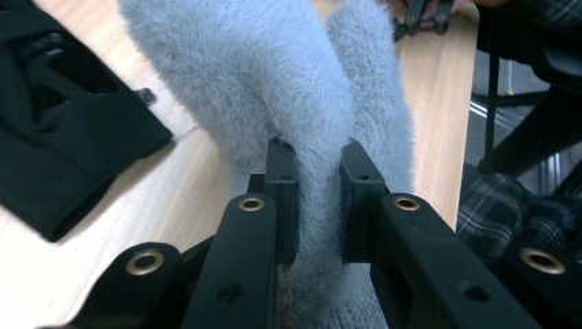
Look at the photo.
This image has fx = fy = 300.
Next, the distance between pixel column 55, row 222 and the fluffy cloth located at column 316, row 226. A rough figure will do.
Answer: 6 in.
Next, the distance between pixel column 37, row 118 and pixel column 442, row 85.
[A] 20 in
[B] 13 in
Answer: [B]
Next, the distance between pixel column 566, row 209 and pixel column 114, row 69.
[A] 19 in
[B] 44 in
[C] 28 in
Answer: [A]
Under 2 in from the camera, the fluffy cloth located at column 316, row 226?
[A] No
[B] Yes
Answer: [A]
